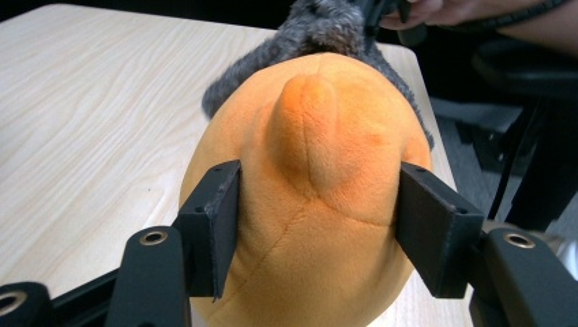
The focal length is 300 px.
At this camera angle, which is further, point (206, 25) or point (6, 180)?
point (206, 25)

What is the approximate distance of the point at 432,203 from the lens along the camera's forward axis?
0.074 metres

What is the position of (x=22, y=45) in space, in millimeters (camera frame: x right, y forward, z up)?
(-344, 380, 153)

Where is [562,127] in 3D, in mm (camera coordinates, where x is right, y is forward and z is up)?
(331, 356, 44)

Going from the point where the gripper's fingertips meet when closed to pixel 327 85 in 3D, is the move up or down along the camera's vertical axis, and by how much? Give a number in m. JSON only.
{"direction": "up", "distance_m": 0.029}

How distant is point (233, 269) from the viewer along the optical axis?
0.285ft

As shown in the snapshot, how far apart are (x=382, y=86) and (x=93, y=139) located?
263 millimetres

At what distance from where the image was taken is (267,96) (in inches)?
3.73

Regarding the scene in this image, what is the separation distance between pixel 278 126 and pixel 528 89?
1.049 feet

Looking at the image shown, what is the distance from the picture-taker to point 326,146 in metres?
0.079

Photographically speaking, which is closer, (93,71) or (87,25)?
(93,71)

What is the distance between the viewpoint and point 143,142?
26.2 centimetres

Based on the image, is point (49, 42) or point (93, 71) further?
point (49, 42)

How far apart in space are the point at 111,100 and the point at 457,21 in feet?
1.139

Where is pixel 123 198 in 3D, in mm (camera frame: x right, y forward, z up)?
(-123, 218, -26)

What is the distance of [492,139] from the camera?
1.348 meters

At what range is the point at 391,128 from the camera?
0.287ft

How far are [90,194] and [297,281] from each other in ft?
0.667

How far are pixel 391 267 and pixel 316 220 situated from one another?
3.2cm

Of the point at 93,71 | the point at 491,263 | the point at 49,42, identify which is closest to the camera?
the point at 491,263

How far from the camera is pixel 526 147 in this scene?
4.008ft

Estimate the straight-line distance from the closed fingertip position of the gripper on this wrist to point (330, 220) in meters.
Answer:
0.034

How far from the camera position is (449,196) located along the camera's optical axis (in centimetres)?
7.3

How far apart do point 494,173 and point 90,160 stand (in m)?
1.406

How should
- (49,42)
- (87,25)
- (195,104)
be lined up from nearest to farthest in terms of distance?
(195,104), (49,42), (87,25)

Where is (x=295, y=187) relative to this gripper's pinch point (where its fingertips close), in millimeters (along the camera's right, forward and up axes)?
(-8, -31, 1)

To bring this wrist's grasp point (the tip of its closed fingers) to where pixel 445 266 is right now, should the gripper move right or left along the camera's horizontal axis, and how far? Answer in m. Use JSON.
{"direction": "right", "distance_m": 0.028}
